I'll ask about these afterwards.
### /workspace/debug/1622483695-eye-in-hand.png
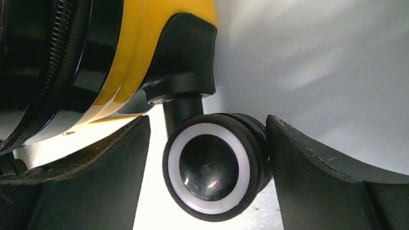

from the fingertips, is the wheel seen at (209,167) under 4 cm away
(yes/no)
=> Yes
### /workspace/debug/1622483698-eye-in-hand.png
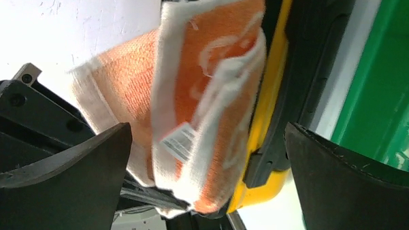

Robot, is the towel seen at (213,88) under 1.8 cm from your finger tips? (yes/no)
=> No
